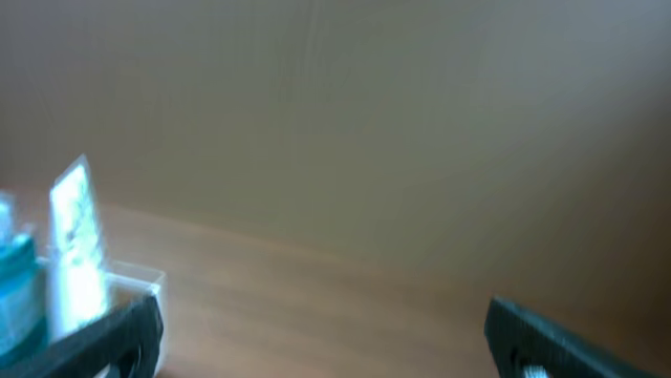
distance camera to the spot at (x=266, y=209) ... 0.559 m
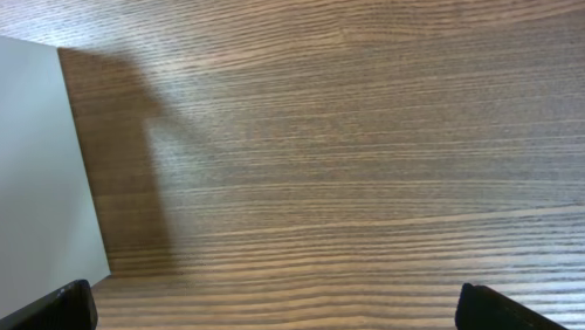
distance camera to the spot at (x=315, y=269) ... 0.282 m
